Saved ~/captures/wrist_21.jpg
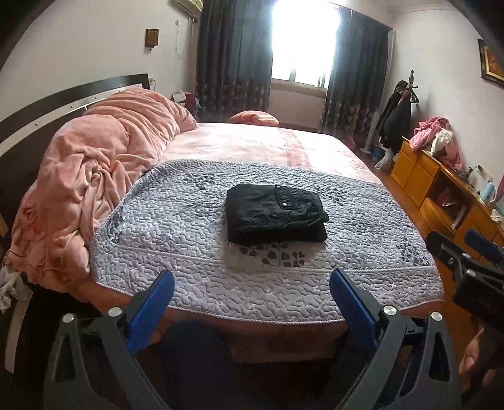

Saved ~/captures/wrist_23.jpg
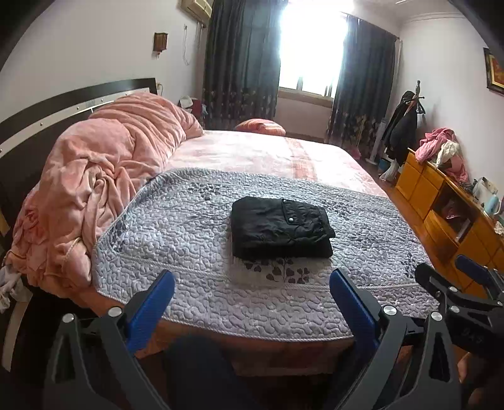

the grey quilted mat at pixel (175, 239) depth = 595 mm
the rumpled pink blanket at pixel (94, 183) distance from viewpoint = 498 mm
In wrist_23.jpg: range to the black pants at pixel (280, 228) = 574 mm
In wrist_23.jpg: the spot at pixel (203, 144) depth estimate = 1377 mm
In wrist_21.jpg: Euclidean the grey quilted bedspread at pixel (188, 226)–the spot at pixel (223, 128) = 1221 mm
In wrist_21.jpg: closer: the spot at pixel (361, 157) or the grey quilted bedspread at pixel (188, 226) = The grey quilted bedspread at pixel (188, 226)
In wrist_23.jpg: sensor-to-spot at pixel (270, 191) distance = 897 mm
